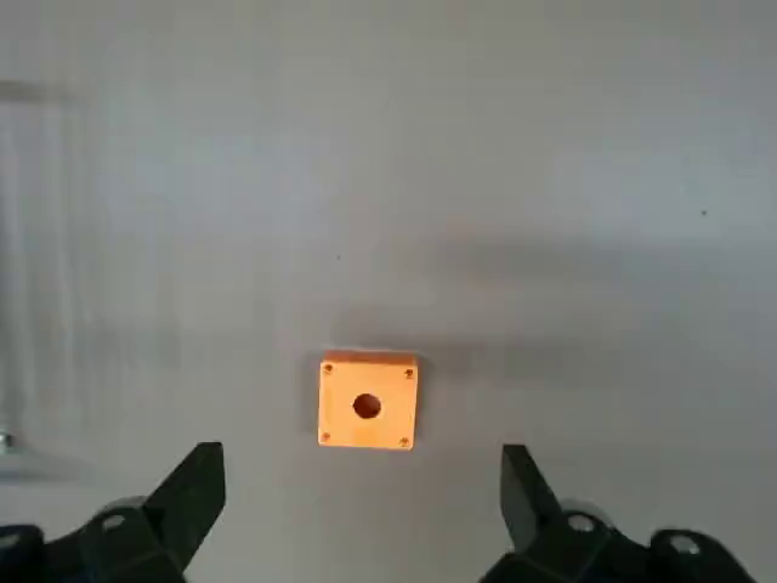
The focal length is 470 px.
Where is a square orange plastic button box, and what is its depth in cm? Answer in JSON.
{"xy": [368, 389], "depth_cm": 37.2}
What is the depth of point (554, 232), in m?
0.384
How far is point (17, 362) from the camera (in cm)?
40.1
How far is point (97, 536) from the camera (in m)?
0.091
